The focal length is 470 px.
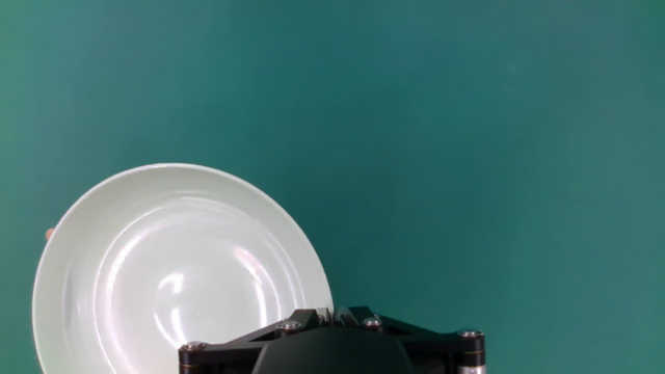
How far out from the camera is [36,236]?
41.6cm

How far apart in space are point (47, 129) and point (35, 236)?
3.74 inches

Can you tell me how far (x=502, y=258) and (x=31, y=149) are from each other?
17.11 inches

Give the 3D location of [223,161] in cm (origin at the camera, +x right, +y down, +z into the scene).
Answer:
(-10.1, -2.9, 42.2)

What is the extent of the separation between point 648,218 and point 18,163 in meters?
0.579

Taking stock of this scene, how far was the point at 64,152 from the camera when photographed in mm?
413

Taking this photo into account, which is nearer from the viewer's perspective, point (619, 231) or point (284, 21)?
point (284, 21)

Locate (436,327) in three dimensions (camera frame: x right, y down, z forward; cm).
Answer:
(9.4, 12.6, 44.2)

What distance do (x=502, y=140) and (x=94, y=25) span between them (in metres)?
0.377

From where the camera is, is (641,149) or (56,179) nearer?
(56,179)

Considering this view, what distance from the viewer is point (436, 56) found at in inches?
16.80

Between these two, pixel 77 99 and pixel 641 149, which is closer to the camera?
pixel 77 99

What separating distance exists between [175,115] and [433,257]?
26.7cm

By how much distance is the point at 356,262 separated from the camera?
1.423 feet

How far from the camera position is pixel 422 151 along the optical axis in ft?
1.414

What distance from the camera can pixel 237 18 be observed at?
0.415m

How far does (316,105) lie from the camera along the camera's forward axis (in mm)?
423

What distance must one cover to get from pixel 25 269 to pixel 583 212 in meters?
0.511

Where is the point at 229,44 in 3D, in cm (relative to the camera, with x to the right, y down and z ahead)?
(-9.5, -13.2, 41.6)

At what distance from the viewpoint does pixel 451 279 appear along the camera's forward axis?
1.442ft

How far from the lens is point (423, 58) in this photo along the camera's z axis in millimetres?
426
